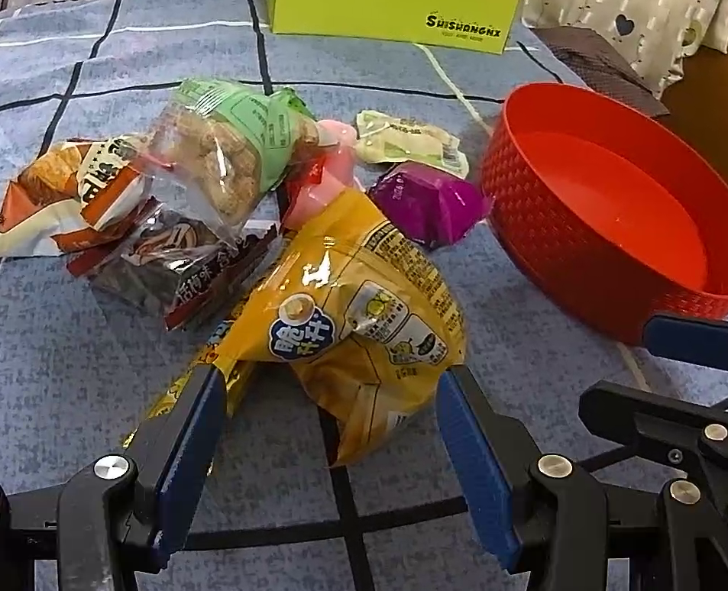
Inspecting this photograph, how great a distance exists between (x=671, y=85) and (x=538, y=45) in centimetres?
65.9

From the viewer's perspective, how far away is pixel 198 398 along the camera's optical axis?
10.0 centimetres

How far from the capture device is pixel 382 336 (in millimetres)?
157

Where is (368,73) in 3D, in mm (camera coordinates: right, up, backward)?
(7, 195, -383)

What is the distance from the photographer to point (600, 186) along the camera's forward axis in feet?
1.07

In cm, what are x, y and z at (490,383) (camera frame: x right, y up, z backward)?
(6.0, -4.2, -21.3)

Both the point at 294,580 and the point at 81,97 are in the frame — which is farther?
the point at 81,97

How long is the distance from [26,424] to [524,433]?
0.18 metres

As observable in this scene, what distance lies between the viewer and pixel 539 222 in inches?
9.30

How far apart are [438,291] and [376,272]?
3.5 cm

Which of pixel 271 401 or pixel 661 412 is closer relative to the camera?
pixel 661 412

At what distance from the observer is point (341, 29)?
42.8 cm

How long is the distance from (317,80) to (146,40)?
0.19 meters

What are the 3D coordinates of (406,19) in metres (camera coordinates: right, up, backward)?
(0.050, 0.289, -0.433)

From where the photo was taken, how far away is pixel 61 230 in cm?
19.7

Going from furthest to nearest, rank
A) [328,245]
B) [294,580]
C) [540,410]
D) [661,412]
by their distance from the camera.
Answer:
[540,410]
[328,245]
[294,580]
[661,412]

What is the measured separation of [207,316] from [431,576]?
0.483ft

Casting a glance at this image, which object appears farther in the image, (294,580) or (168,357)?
(168,357)

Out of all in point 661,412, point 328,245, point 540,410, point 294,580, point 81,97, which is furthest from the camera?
point 81,97

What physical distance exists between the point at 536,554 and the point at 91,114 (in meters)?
0.36

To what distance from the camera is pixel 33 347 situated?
0.17m

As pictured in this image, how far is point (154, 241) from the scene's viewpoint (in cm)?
20.9

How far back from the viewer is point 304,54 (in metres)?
0.39
